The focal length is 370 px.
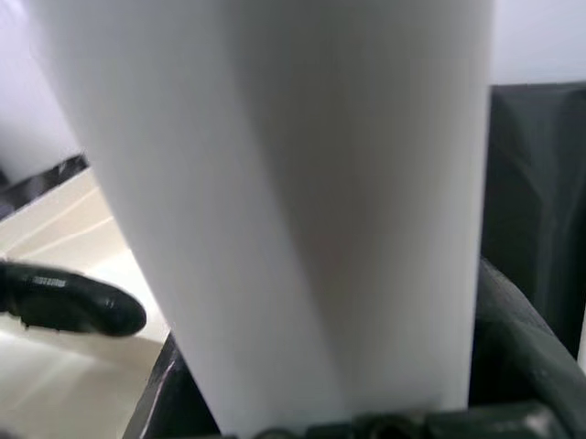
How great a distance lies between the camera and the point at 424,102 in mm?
45

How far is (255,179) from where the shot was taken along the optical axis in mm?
47

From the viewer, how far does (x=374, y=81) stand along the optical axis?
43 mm

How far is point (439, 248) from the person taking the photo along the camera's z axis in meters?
0.053

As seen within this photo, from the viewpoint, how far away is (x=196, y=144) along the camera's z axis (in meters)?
0.046

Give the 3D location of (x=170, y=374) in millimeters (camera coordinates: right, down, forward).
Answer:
(-22, 28, 65)

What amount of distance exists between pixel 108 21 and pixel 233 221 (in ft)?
0.090

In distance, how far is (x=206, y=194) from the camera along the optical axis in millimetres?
49

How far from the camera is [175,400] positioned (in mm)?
62

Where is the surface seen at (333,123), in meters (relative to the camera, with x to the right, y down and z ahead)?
(0.005, -0.011, 0.045)

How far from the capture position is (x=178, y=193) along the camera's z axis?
4.9 centimetres

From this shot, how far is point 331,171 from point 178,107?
2.0cm

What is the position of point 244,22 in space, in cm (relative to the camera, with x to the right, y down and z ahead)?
(-0.5, -2.1, 4.0)

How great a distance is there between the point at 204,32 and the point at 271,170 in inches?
0.68

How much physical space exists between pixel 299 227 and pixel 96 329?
186 millimetres

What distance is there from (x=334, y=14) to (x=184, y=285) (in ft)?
0.139

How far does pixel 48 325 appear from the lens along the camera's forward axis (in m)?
0.198
